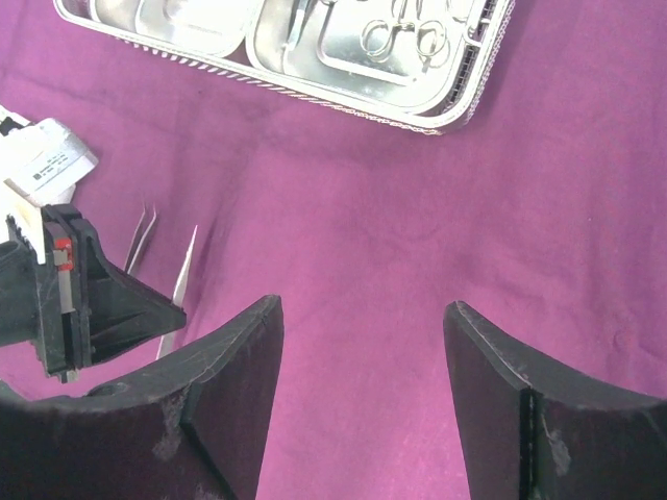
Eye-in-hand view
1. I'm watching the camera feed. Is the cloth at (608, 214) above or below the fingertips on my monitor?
above
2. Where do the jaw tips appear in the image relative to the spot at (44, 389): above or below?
above
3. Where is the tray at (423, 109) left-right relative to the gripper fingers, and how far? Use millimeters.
38 to the right
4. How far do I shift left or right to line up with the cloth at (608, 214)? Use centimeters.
16.6 to the right
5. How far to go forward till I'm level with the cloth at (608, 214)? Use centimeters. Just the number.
13.6
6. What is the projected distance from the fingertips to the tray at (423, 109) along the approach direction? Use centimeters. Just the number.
17.7
